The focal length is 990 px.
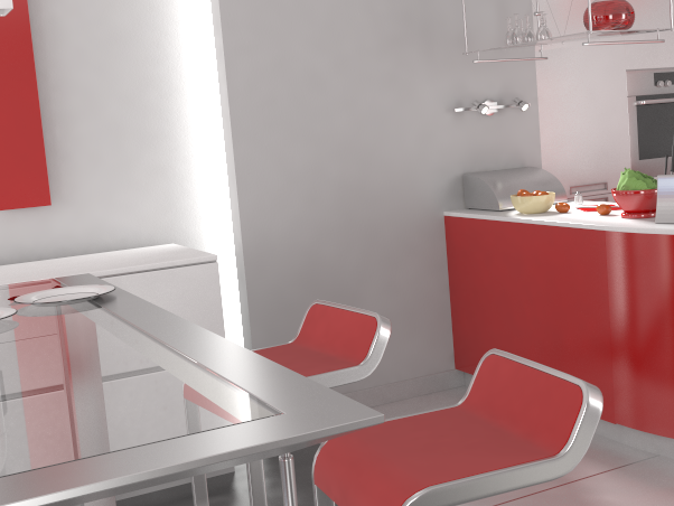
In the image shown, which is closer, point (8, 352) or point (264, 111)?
point (8, 352)

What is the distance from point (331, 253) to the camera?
4602 mm

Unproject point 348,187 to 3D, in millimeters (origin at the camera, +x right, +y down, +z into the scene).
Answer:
(56, -304, 4611)

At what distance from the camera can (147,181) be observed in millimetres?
4428

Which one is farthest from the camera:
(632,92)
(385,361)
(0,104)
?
(632,92)

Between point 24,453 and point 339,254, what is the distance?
3476mm

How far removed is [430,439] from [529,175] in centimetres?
311

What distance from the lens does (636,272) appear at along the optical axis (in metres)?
3.64

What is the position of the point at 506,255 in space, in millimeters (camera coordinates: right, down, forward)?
(757, 13, 4388)

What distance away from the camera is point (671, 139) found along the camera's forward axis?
5.43 metres

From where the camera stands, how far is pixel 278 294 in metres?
4.50

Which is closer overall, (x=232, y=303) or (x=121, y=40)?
(x=121, y=40)

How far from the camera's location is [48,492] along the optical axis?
1.03 m

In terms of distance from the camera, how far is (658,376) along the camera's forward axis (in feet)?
11.9

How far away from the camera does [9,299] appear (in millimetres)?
2322

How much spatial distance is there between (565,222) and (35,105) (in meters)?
2.22

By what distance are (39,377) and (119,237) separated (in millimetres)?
2913

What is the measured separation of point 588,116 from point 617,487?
2.33 m

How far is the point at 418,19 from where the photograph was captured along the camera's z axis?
469 cm

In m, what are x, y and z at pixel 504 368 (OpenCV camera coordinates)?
(0.34, 0.24, 2.00)

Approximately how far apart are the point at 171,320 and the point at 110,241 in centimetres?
257

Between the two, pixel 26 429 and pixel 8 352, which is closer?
pixel 26 429

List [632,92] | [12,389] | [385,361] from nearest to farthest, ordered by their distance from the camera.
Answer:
[12,389]
[385,361]
[632,92]
